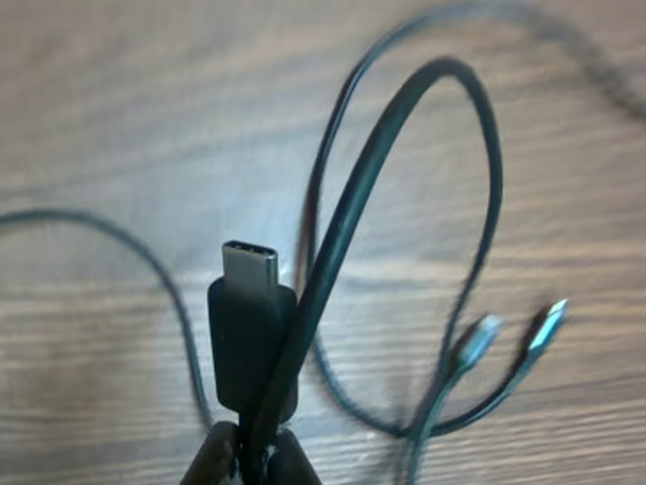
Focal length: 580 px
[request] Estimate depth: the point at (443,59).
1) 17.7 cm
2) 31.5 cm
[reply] 2) 31.5 cm
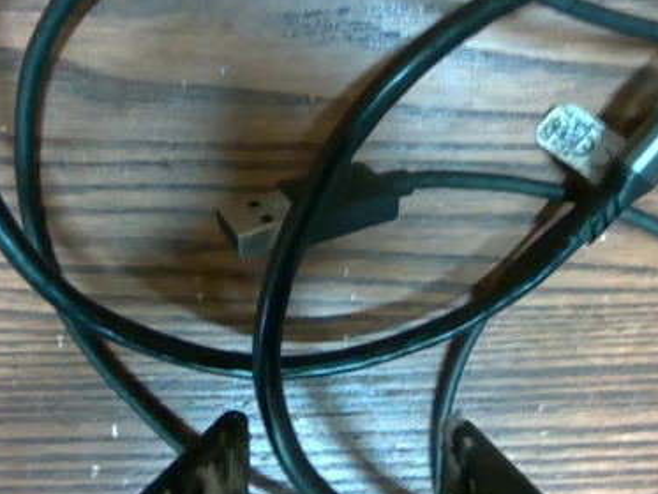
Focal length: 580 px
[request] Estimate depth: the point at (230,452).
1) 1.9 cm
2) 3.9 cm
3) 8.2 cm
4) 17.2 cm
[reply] 3) 8.2 cm
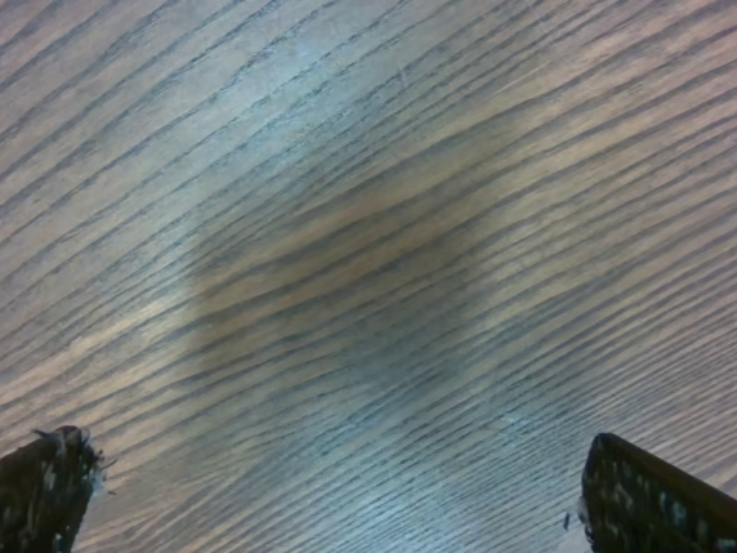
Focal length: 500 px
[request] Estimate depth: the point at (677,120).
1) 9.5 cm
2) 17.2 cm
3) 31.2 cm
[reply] 2) 17.2 cm
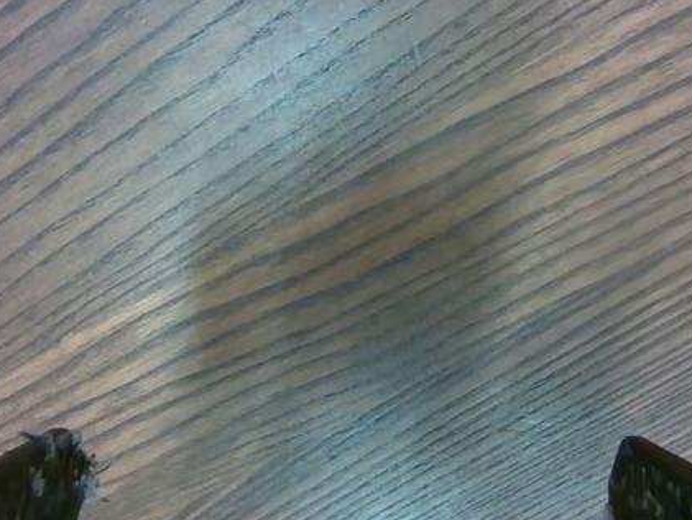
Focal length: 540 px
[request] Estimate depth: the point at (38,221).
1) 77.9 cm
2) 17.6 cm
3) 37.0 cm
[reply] 2) 17.6 cm
